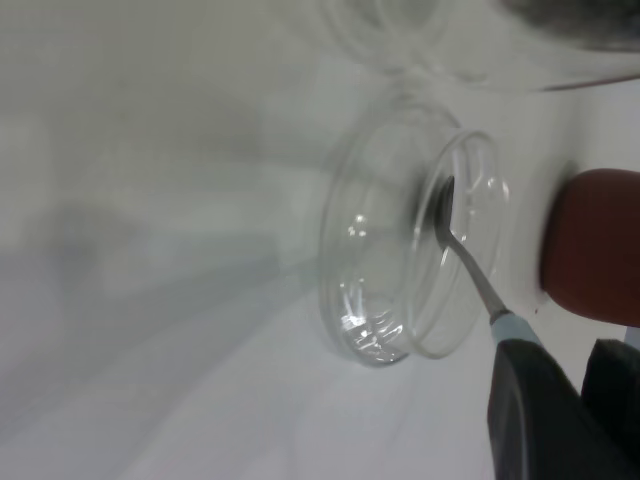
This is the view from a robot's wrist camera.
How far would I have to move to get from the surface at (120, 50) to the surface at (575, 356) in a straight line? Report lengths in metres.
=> 0.503m
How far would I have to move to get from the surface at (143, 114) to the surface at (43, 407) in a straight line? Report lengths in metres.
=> 0.056m
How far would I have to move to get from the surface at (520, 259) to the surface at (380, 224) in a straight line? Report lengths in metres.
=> 0.165m
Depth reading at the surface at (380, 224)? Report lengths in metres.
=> 0.198m
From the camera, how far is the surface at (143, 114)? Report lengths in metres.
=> 0.115m
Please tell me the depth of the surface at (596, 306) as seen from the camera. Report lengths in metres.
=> 0.356m
